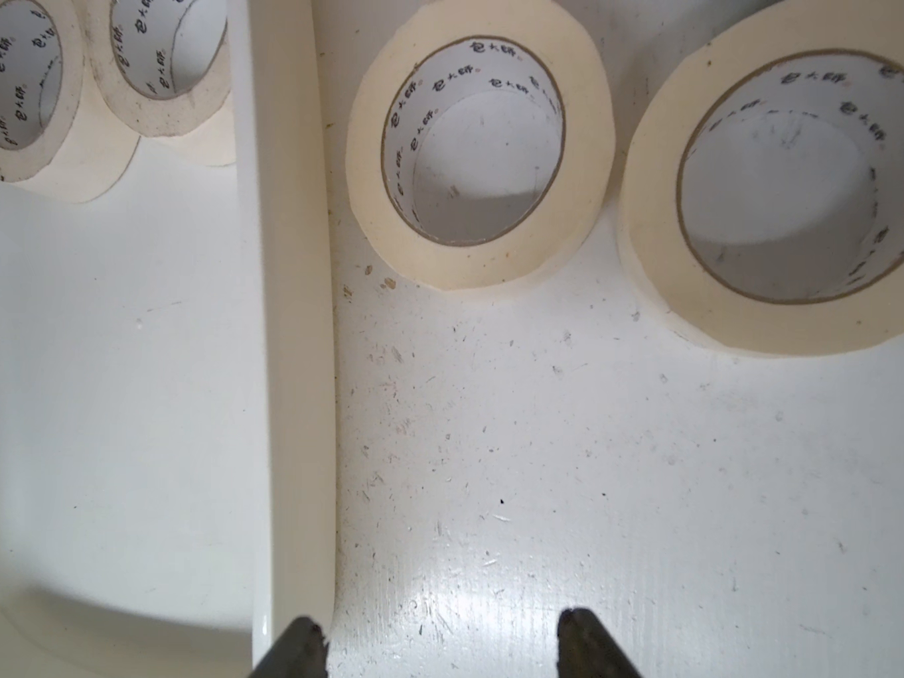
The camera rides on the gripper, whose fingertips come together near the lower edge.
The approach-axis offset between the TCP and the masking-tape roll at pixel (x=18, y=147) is 253 mm.
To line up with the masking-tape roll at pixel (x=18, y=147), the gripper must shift left.
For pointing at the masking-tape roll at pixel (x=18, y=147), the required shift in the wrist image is up.
